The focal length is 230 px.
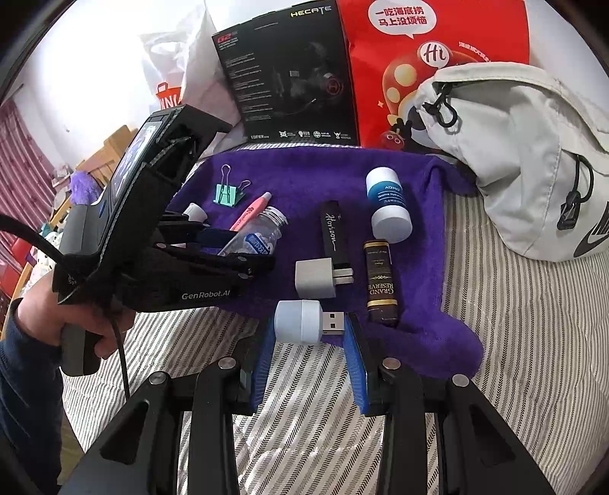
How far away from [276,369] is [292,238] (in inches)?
5.00

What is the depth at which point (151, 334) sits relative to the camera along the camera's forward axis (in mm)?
208

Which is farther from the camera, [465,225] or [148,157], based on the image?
[465,225]

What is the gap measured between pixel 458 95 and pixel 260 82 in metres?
0.286

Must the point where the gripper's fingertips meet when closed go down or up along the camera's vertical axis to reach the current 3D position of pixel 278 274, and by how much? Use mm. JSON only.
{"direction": "up", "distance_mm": 22}

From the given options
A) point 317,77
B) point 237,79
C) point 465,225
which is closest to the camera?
point 465,225

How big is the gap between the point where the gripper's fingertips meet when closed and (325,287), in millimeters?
46

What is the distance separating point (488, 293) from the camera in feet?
0.531

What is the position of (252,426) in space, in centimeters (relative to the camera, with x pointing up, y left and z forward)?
(-12.8, 4.3, 14.2)

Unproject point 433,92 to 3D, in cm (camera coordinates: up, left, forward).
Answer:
(15.8, -11.8, 15.7)

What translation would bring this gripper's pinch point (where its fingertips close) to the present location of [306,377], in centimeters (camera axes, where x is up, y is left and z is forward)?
(-5.2, 0.3, 3.0)

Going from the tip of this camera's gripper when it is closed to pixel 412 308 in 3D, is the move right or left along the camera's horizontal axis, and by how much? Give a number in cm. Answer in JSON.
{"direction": "right", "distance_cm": 7.3}

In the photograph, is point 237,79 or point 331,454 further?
point 237,79

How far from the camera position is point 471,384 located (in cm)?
6.0

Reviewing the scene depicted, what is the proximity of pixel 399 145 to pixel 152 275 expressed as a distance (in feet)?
1.019

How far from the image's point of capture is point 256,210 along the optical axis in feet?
0.840

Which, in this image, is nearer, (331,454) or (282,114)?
(331,454)

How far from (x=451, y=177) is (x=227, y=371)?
26.7 cm

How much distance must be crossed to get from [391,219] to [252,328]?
149 mm

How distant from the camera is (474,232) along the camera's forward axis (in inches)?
7.84

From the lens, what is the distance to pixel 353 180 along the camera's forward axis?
26.5 centimetres

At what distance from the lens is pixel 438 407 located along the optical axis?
62mm

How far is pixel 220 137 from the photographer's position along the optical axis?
376 millimetres

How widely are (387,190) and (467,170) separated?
112 millimetres

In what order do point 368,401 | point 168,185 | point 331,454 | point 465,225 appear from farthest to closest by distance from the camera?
point 465,225 > point 331,454 > point 168,185 > point 368,401

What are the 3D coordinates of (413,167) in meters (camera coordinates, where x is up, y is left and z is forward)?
(0.101, -0.115, 0.227)

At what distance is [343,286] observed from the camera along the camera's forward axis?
193 mm
